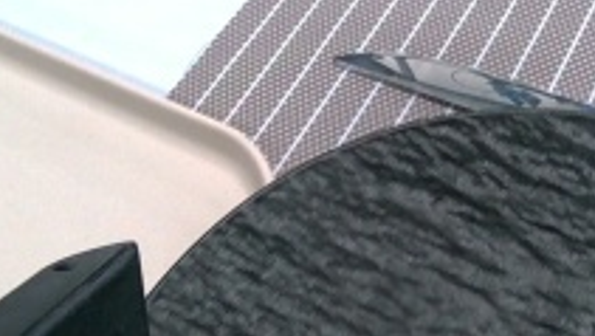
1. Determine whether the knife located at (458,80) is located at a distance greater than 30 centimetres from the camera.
no
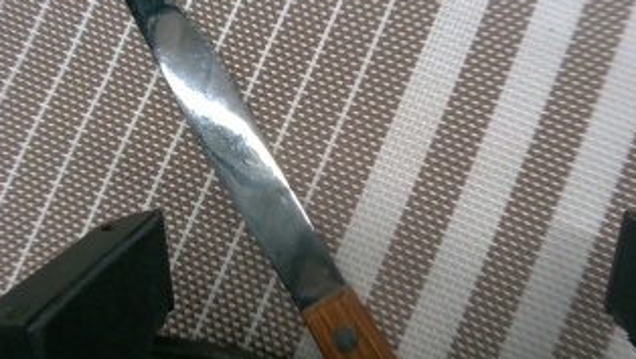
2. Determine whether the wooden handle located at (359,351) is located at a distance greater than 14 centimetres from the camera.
no
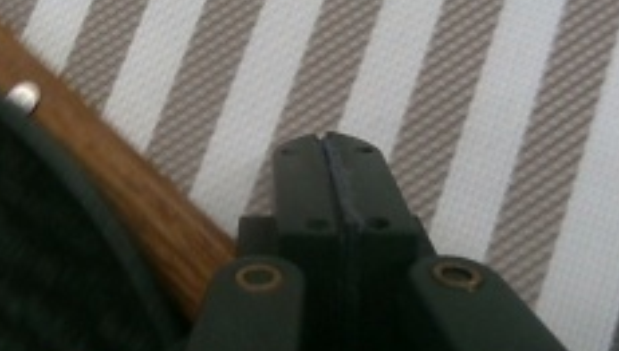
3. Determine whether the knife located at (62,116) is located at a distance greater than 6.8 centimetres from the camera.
yes
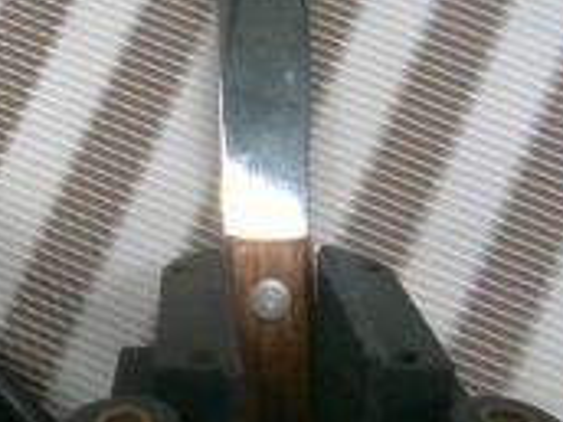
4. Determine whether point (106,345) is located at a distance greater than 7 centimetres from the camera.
yes
